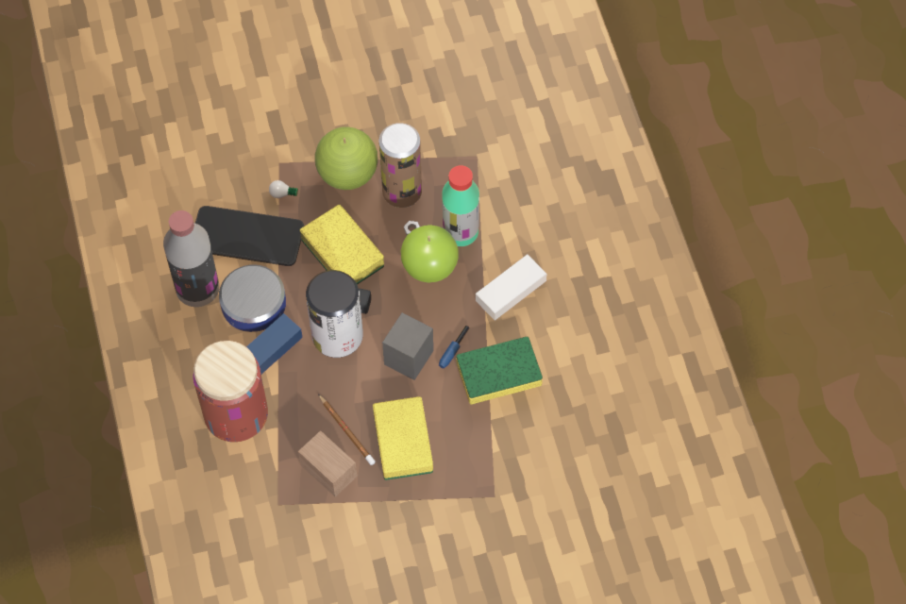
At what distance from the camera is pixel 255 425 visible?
2446mm

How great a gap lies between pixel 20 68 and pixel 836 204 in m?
1.561

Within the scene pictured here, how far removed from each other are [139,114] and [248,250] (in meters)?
0.273

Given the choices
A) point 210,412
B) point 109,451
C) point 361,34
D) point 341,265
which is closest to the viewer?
point 210,412

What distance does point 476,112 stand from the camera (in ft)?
8.854

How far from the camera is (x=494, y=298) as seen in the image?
8.330ft

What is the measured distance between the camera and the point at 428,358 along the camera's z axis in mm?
2523

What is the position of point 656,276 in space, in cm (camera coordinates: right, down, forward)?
(26.7, -3.4, 257.9)

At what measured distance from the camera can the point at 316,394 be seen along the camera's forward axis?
2501 mm

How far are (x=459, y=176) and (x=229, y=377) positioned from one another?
39.3 cm

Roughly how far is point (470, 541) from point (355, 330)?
304mm

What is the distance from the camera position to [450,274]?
8.468 feet

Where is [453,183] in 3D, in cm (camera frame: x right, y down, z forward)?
(0.1, -15.0, 248.2)

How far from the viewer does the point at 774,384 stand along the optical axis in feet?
11.268

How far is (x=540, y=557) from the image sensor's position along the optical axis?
7.867ft

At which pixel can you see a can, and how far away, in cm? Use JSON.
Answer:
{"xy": [334, 313], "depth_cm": 241.8}

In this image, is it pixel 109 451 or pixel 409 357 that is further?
pixel 109 451

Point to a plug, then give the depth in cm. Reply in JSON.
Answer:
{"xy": [452, 349], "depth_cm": 251.5}
